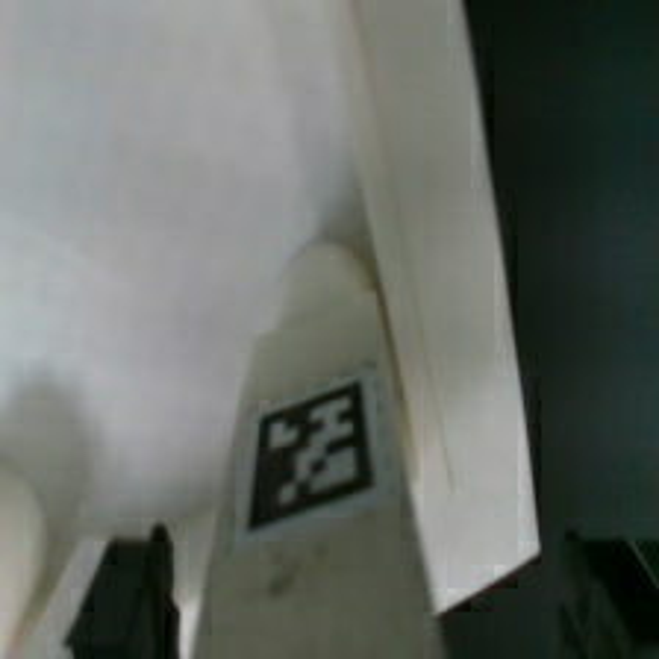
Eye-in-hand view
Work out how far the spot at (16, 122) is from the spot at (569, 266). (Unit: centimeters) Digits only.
15.8
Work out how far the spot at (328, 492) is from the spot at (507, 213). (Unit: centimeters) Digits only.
8.7
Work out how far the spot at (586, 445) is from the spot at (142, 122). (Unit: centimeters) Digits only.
14.8
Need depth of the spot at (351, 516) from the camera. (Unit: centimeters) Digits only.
7.0
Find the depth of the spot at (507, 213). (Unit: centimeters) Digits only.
13.6
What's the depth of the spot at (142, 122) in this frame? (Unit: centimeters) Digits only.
12.5
